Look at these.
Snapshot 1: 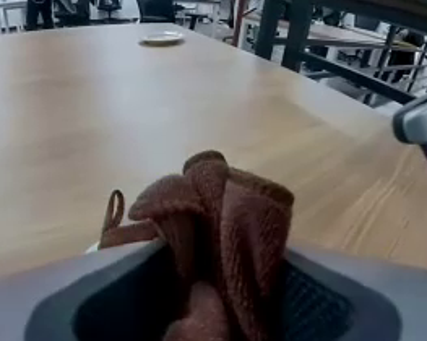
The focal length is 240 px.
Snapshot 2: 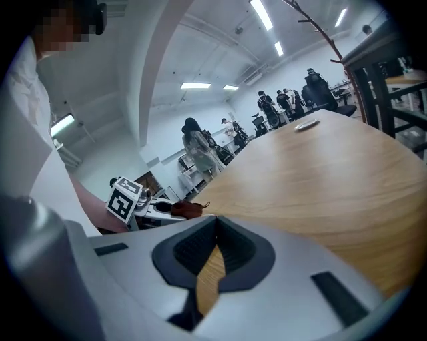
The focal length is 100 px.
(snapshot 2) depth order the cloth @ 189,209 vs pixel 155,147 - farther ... pixel 155,147
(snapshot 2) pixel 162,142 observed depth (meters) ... 2.744
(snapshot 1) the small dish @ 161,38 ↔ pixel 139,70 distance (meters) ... 0.316
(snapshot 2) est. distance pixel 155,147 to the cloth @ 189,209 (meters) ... 3.014
